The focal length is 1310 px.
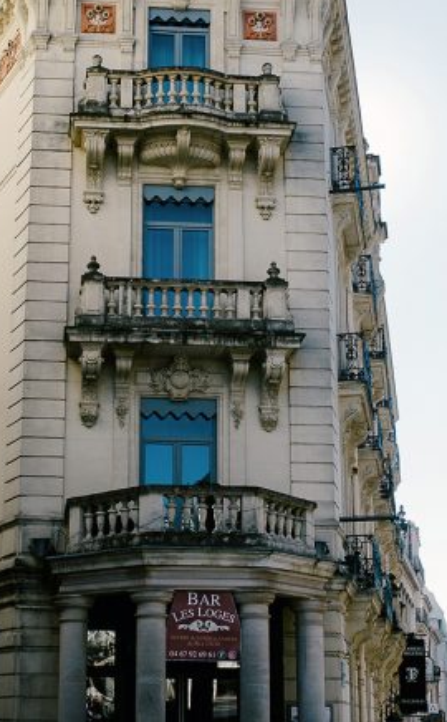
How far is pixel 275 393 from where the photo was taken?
25306 mm

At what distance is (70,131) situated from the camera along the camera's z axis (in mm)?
26477

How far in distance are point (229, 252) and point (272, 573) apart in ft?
22.0

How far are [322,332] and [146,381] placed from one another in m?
3.62

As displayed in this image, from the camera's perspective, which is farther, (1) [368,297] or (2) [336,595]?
(1) [368,297]

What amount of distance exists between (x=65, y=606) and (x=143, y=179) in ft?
28.5

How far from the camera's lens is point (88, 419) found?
25018mm

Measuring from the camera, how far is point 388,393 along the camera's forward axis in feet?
166

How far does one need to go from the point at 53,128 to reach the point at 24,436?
651cm

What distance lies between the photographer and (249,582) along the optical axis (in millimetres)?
22737

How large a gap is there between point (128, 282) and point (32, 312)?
6.74ft

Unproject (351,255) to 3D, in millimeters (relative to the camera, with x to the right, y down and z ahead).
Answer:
(3185, -2609, 32377)

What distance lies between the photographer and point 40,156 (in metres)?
26.5

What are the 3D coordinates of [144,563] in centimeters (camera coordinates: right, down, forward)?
(-135, 346, 2250)

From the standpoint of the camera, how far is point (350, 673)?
28.5 metres

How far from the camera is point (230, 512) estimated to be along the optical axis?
23000 mm

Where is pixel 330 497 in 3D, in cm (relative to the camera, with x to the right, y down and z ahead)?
(204, 261, 2522)

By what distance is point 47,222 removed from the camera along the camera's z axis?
85.8ft

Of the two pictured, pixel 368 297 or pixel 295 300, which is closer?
pixel 295 300

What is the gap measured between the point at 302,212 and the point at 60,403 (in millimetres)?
6268
